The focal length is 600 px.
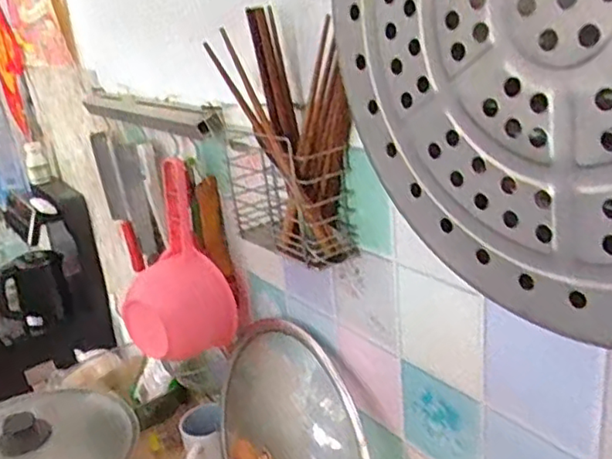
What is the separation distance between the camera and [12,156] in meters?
1.993

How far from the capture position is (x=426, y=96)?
30.7 centimetres

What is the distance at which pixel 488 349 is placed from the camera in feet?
1.553

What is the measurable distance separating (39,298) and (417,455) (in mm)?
1129

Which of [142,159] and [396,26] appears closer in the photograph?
[396,26]

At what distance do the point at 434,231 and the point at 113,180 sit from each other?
0.866 metres

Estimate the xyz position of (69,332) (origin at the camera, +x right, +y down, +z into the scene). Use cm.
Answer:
(-57.3, 24.9, 146.1)

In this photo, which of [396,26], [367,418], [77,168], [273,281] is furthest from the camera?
[77,168]

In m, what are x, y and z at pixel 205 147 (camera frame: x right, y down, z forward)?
(-0.131, -0.106, 0.788)

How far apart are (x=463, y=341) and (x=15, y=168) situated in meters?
1.884

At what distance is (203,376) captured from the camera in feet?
3.308

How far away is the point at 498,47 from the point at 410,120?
2.61 inches

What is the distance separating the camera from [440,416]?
21.65 inches

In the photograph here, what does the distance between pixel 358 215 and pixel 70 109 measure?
960 millimetres

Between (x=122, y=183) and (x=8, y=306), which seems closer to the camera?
(x=122, y=183)

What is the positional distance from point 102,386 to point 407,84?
3.267 feet

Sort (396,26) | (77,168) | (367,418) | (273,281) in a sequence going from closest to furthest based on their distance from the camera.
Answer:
(396,26) < (367,418) < (273,281) < (77,168)

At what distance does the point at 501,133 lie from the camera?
0.904 feet

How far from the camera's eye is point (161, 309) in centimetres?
74.7

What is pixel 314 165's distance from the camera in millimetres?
560

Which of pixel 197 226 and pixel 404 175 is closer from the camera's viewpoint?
pixel 404 175

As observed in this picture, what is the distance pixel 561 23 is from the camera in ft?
0.783

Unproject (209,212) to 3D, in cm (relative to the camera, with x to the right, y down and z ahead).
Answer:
(-12.9, -2.3, 80.4)
